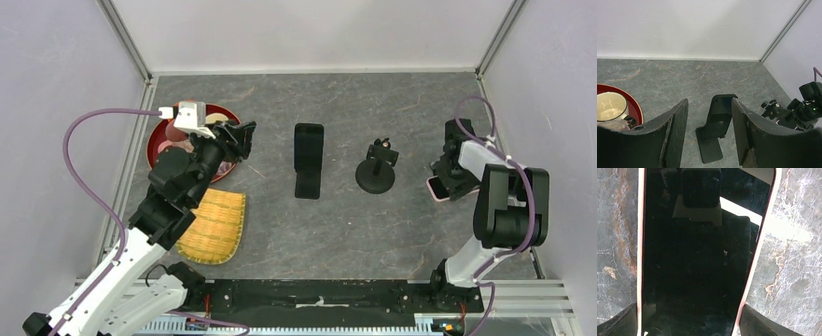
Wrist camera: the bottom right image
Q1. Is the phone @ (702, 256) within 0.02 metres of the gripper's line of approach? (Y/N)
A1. N

